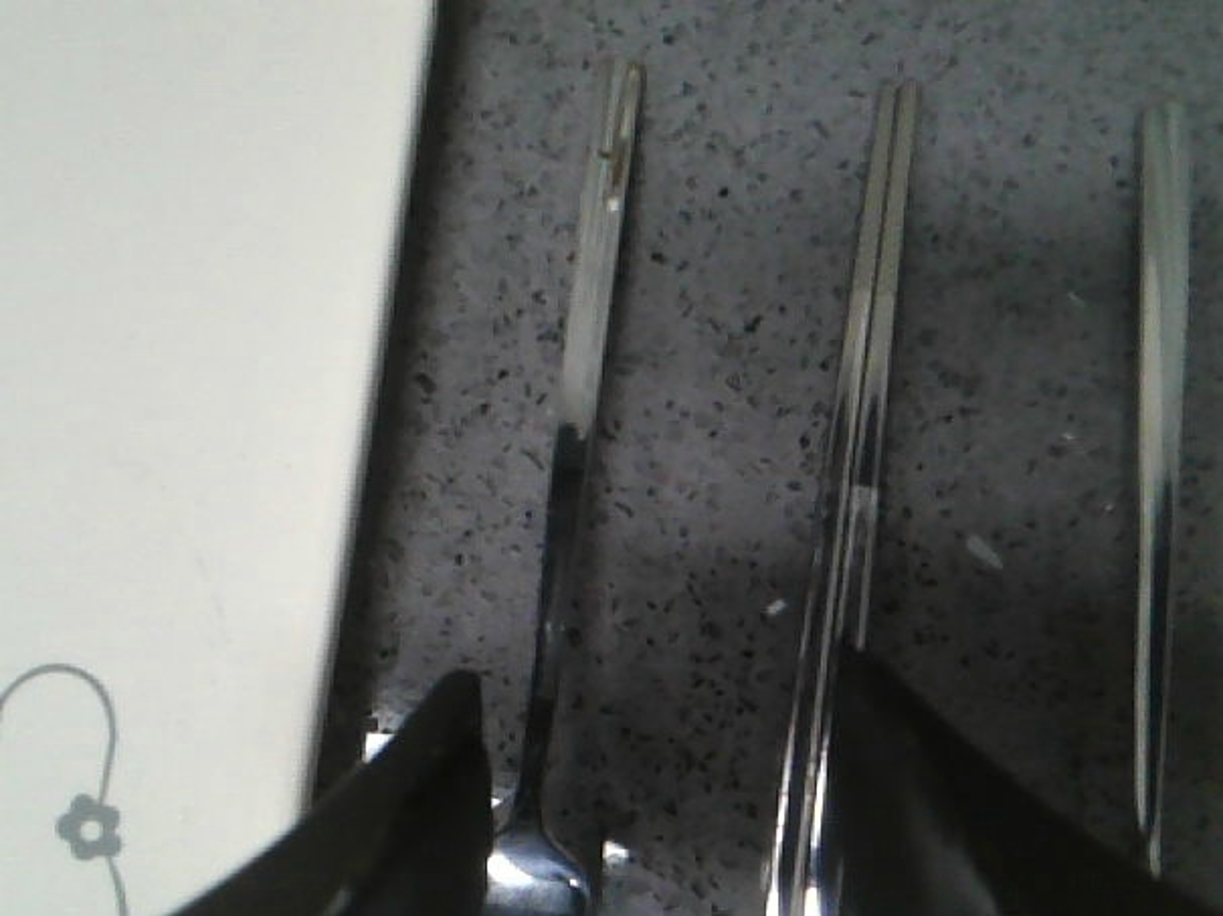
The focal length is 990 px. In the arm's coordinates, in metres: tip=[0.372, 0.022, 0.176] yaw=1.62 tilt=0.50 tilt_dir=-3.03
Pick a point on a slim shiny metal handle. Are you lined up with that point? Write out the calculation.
Slim shiny metal handle: pixel (621, 81)
Spot straight below the gripper: (675, 691)
Offset right in the image ≈ -0.007 m
Offset up in the image ≈ 0.113 m
Image right, in the arm's axes = (cos(yaw), sin(yaw)) = (cos(1.62), sin(1.62)) = (-0.049, 0.999)
Image up, in the arm's axes = (-sin(yaw), cos(yaw)) = (-0.999, -0.049)
Move = offset right * image right + offset up * image up = -0.007 * (-0.049, 0.999) + 0.113 * (-0.999, -0.049) = (-0.113, -0.013) m
Target = tip + move = (0.372, 0.022) + (-0.113, -0.013) = (0.259, 0.009) m
Length of the move = sqrt((-0.113)^2 + (-0.013)^2) = 0.114 m
Lined up (within 0.02 m)? 0.114 >= 0.02, so no
